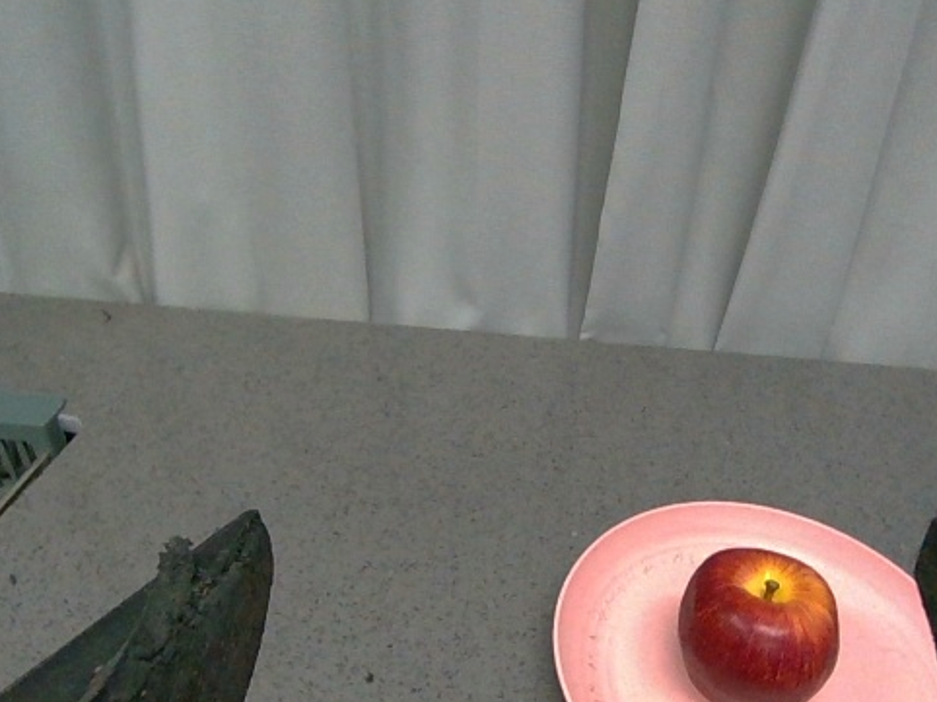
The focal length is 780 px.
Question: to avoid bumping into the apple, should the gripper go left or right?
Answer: left

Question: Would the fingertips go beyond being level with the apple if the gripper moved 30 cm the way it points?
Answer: yep

